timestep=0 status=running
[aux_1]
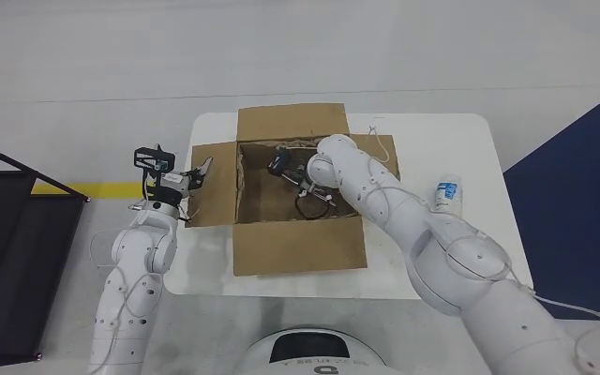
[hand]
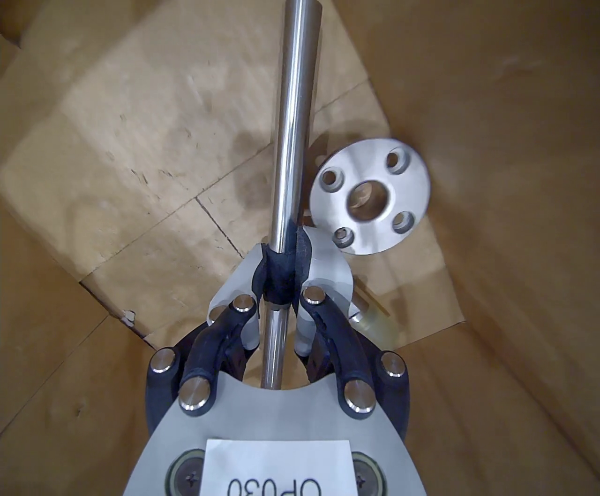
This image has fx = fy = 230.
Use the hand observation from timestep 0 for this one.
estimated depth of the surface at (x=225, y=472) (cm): 6
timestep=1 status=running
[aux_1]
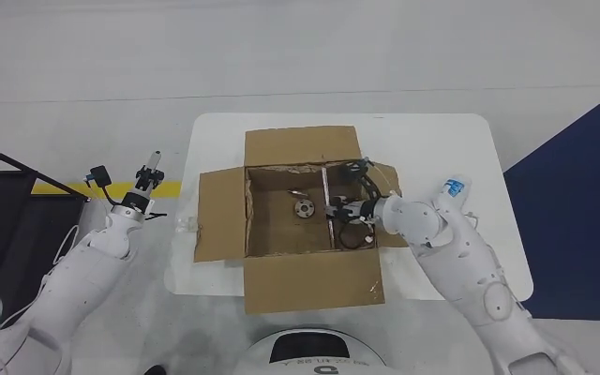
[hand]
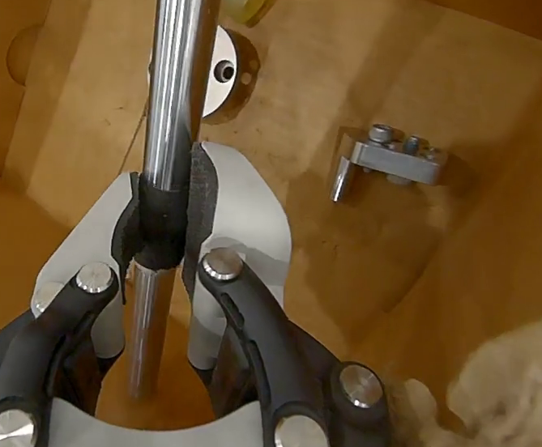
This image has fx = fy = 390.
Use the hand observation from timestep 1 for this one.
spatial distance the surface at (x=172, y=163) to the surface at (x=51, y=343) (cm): 6
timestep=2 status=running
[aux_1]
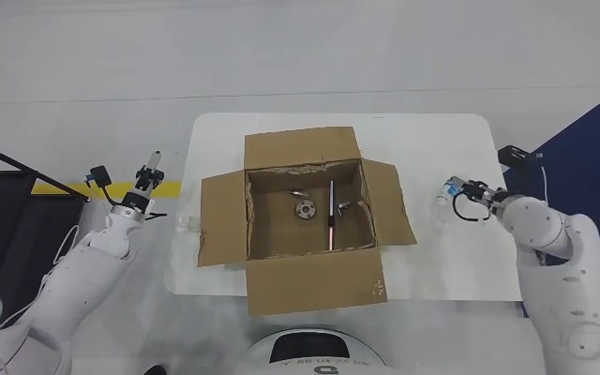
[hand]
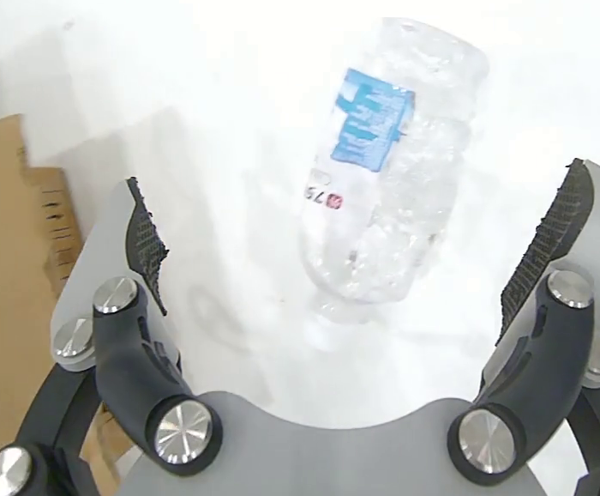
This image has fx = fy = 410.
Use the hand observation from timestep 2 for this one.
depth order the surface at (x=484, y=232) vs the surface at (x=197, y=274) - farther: surface at (x=197, y=274)
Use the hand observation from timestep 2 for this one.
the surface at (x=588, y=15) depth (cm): 18
